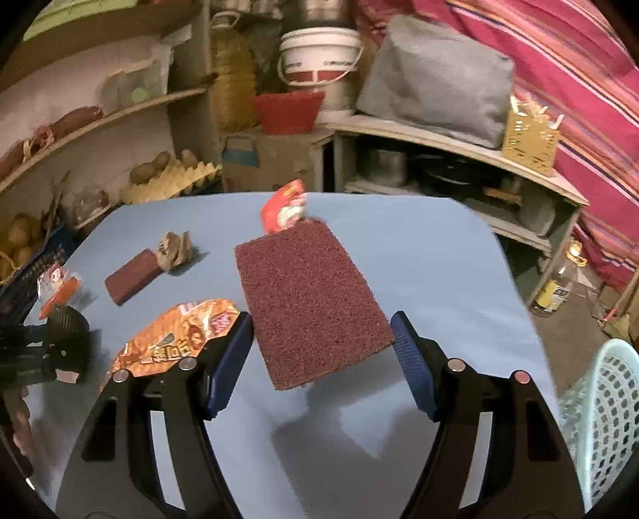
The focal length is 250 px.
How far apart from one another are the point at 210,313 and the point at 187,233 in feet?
0.38

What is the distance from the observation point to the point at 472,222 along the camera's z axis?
1.084 feet

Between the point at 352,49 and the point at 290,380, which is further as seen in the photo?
the point at 352,49

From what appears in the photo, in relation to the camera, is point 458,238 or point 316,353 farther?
point 458,238

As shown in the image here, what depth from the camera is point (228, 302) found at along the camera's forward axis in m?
0.20

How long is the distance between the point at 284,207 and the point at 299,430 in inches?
8.71

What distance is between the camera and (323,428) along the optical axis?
13.6 cm

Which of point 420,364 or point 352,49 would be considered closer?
point 420,364

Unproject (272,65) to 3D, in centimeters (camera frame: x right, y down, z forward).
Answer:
(-18.4, -75.5, 76.3)

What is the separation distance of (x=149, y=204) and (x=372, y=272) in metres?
0.44

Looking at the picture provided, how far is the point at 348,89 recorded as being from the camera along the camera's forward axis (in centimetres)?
72.9

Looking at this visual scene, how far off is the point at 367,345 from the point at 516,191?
2.635 feet

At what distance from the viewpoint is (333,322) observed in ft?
0.34

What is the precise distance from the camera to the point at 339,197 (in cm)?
37.7

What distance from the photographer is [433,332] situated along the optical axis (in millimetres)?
191

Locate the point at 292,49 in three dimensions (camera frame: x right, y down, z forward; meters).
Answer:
(-0.091, -0.712, 0.636)

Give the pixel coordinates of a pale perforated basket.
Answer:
[607, 419]

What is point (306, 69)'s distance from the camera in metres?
0.66
